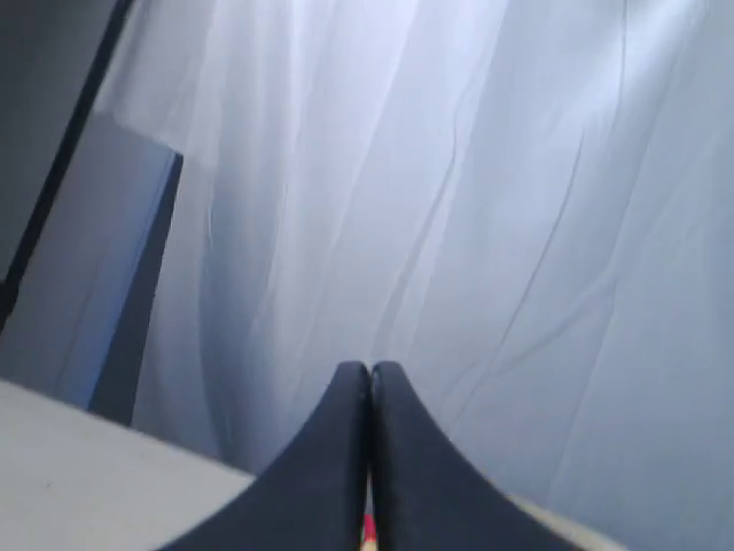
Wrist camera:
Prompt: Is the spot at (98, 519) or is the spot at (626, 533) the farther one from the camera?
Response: the spot at (626, 533)

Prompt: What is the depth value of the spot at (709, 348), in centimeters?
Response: about 79.2 cm

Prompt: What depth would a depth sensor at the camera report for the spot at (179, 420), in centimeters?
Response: about 85.7 cm

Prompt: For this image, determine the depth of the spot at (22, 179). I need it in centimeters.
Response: about 76.6 cm

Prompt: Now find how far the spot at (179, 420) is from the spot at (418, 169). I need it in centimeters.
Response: about 51.7 cm

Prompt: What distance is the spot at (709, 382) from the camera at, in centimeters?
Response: about 79.5 cm

